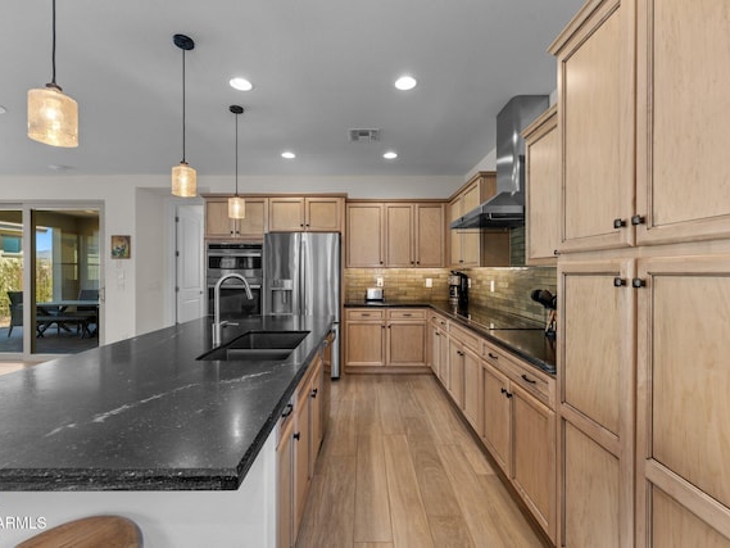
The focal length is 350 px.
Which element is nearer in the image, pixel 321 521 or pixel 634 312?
pixel 634 312

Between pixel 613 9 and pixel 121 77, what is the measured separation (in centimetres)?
297

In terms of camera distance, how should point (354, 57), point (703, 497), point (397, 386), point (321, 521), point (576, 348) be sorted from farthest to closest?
point (397, 386) → point (354, 57) → point (321, 521) → point (576, 348) → point (703, 497)

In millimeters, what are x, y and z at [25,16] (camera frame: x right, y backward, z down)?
(-1841, -1903, -1396)

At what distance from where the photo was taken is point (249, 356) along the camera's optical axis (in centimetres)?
214

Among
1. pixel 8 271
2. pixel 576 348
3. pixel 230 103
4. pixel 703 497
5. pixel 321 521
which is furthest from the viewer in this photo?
pixel 8 271

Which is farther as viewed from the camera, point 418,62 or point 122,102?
point 122,102

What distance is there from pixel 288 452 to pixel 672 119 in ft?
5.47

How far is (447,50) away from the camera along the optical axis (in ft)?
7.24

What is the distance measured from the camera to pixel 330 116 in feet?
10.3

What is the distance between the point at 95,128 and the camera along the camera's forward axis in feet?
11.4

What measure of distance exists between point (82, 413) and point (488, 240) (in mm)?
3290

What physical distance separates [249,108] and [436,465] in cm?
316

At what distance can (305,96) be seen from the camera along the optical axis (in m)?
2.79

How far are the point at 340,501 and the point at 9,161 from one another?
570 cm

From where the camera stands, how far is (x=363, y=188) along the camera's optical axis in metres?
5.16

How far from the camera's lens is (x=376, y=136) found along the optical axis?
141 inches

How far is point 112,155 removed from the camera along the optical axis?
428 centimetres

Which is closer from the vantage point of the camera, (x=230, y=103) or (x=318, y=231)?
(x=230, y=103)

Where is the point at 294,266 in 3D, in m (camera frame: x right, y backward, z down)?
(-0.90, -4.51, -0.10)

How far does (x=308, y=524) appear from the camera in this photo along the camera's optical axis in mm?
1872

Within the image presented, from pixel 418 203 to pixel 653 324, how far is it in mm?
4007

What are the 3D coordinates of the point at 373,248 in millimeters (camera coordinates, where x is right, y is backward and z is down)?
(124, -4871, -356)
